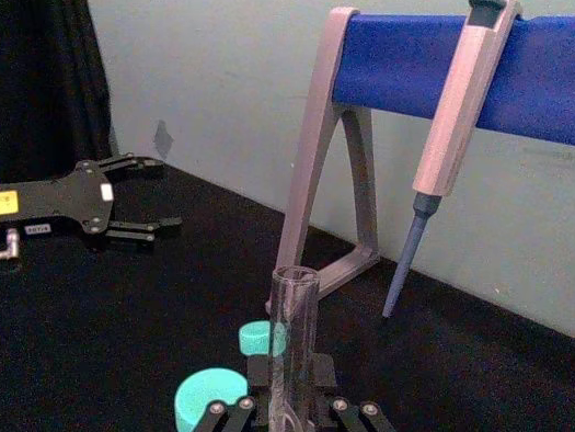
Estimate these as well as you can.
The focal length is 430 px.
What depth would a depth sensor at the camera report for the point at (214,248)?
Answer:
545 millimeters
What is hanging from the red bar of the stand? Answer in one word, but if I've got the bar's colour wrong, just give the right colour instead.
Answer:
Blue
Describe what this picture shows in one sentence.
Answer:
A gripper holds a clear tube above a black surface, with two turquoise round objects nearby, a pipette hanging on a stand behind, and another black robotic gripper off to the left.
